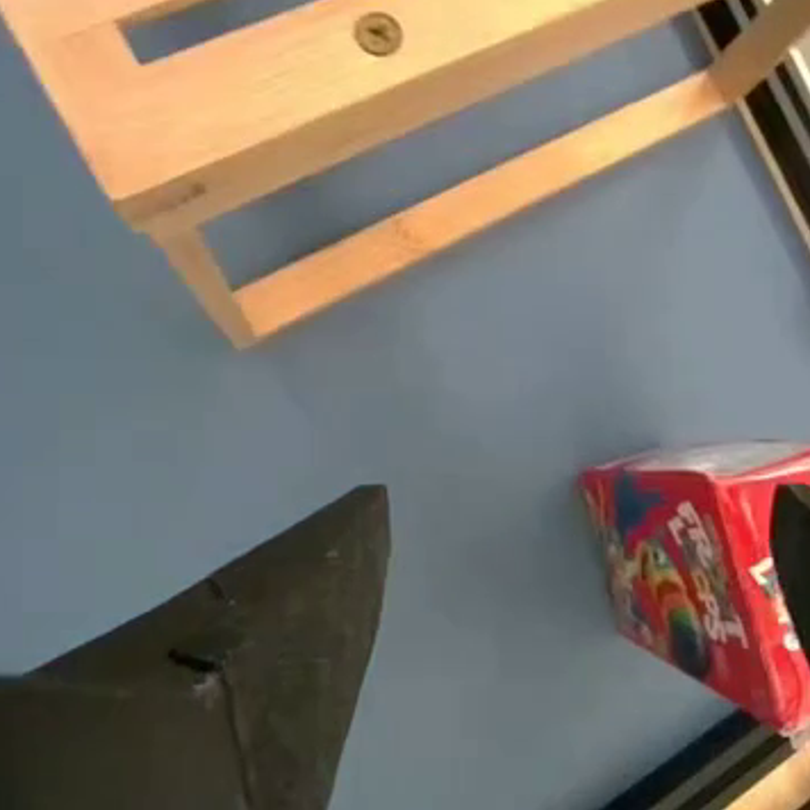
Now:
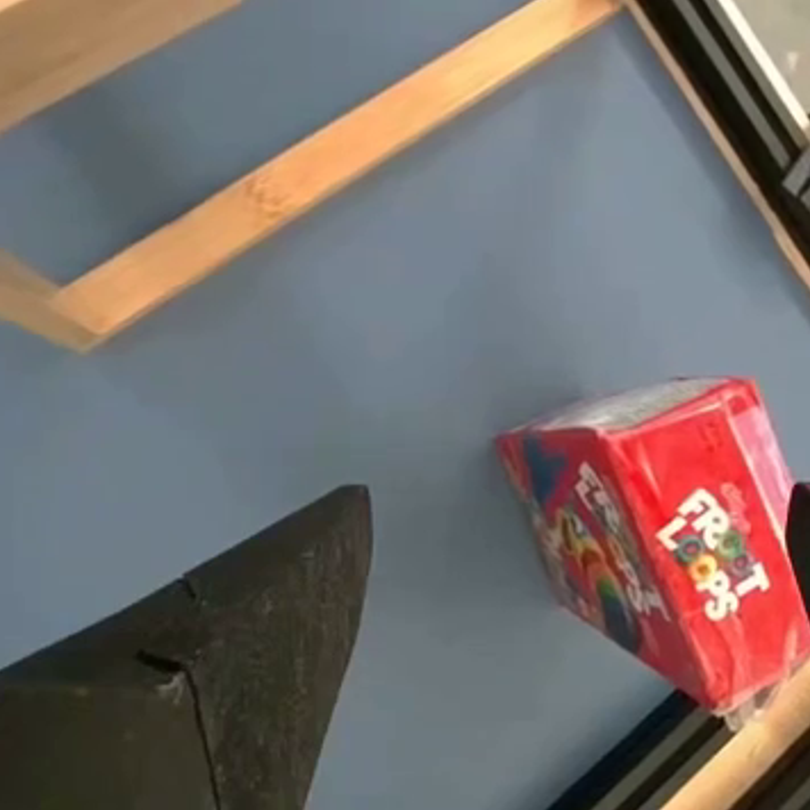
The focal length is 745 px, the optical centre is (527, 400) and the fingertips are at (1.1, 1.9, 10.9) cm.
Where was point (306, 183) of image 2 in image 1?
[446, 226]
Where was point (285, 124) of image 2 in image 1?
[434, 172]
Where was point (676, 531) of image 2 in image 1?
[766, 569]
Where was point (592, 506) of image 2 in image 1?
[683, 541]
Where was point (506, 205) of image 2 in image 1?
[613, 269]
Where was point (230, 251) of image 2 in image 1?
[375, 277]
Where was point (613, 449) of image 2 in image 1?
[719, 492]
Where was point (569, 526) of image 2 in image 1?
[650, 558]
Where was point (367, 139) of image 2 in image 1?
[504, 195]
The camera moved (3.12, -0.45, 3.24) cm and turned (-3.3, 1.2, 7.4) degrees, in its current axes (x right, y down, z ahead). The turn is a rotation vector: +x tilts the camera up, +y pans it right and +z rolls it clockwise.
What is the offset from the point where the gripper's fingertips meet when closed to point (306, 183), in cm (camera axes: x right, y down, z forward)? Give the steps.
Same point in image 1: (446, 226)
Lens distortion: small
With the camera's turn undone = (446, 226) rotated by (3.3, -1.2, -7.4) degrees = (404, 193)
Parallax in x = 404 - 306 = 98 px
Pixels from centre = 404 - 527 = -123 px
Depth = (focal length × move right - pixels from centre × move ahead) / parallax = (745 × 3.12 - (-123) × 3.24) / 98 = (2324.4 - (-398.52)) / 98 = 2722.92 / 98 = 27.8 cm
Right of the camera = (x - centre x) × depth / focal length = (306 - 527) × 27.8 / 745 = -8.2 cm
Down from the camera = (y - centre y) × depth / focal length = (183 - 400) × 27.8 / 745 = -8.1 cm
Offset = (right, down, depth) - fingertips = (-8.2, -8.1, 27.8) - (1.1, 1.9, 10.9) = (-9.3, -10.0, 16.9) cm
If I closed now, would that point be between the fingertips? no
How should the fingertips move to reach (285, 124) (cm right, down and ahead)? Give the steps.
Same point in image 1: (434, 172)
Lens distortion: small
With the camera's turn undone = (434, 172) rotated by (3.3, -1.2, -7.4) degrees = (384, 139)
Parallax in x = 384 - 285 = 99 px
Pixels from centre = 384 - 527 = -143 px
Depth = (focal length × move right - pixels from centre × move ahead) / parallax = (745 × 3.12 - (-143) × 3.24) / 99 = (2324.4 - (-463.32)) / 99 = 2787.72 / 99 = 28.2 cm
Right of the camera = (x - centre x) × depth / focal length = (285 - 527) × 28.2 / 745 = -9.2 cm
Down from the camera = (y - centre y) × depth / focal length = (124 - 400) × 28.2 / 745 = -10.4 cm
Offset = (right, down, depth) - fingertips = (-9.2, -10.4, 28.2) - (1.1, 1.9, 10.9) = (-10.3, -12.3, 17.3) cm
If I closed now, would that point be between the fingertips? no
